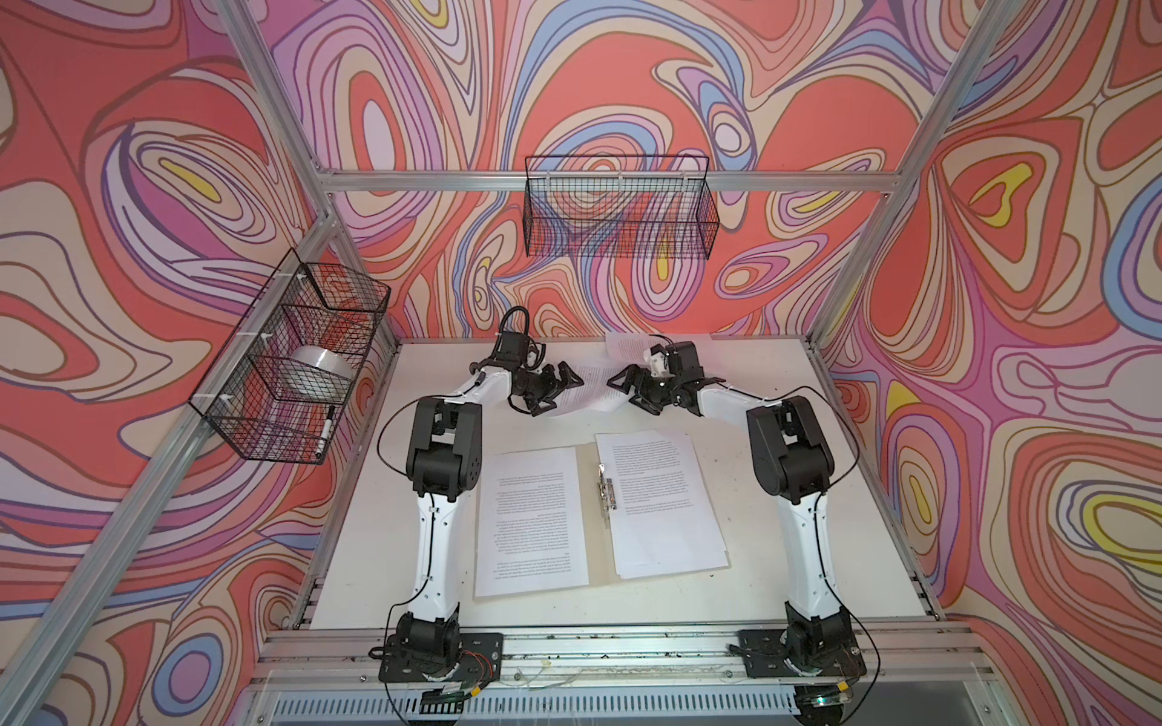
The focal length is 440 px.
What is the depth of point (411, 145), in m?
0.88
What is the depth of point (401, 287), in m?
1.14
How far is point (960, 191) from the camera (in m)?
0.81
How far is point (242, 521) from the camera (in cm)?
72.6
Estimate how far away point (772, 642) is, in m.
0.76
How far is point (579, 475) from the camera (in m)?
0.96
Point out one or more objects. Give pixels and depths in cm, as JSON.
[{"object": "metal folder fastener clip", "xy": [607, 500], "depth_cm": 92.2}, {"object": "aluminium front rail", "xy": [695, 654], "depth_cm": 76.6}, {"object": "silver tape roll", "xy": [310, 371], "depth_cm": 70.8}, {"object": "aluminium frame post", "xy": [953, 96], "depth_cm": 79.5}]
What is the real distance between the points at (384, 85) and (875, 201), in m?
1.03
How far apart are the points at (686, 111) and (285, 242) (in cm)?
80.5
